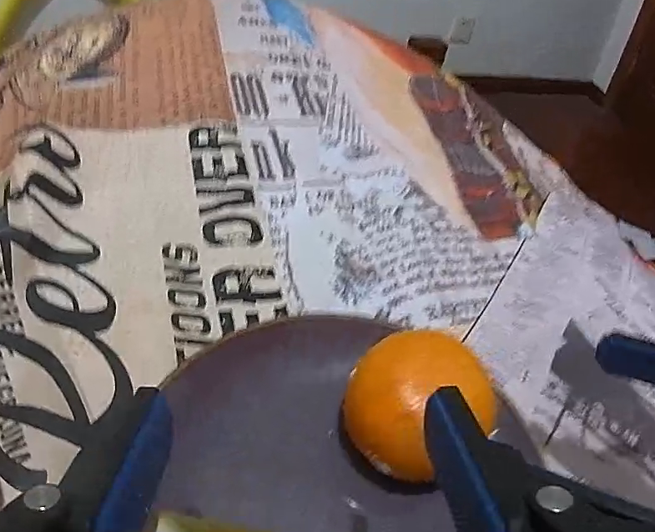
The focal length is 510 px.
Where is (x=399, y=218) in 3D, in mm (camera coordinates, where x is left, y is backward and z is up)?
(-51, -362, 34)

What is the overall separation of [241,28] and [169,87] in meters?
0.13

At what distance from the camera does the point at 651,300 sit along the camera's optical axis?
0.35 m

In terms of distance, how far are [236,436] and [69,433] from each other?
0.08m

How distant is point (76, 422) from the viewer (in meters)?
0.21

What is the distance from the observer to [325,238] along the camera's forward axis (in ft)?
1.15

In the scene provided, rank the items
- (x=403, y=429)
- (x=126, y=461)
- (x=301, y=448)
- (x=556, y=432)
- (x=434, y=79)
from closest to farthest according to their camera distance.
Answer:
(x=126, y=461), (x=403, y=429), (x=301, y=448), (x=556, y=432), (x=434, y=79)

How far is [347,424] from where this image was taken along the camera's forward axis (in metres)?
0.21

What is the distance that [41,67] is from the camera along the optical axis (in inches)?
16.28

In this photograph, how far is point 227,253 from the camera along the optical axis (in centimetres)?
32.5

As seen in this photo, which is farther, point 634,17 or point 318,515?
point 634,17

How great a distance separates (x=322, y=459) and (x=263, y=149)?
0.842ft

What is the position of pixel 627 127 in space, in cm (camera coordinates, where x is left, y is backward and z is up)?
(-131.7, -191.0, 60.2)

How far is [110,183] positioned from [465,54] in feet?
5.48

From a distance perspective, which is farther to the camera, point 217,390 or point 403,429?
point 217,390

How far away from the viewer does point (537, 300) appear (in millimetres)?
319

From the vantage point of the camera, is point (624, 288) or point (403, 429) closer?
point (403, 429)

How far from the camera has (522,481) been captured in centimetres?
8.3

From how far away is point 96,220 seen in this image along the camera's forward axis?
31.9 centimetres

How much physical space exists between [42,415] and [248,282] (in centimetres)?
14.7

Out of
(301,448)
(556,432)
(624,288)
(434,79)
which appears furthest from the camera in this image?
(434,79)

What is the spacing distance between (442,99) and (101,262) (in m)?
0.38

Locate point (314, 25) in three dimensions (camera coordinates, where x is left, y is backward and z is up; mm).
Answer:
(12, -530, 269)
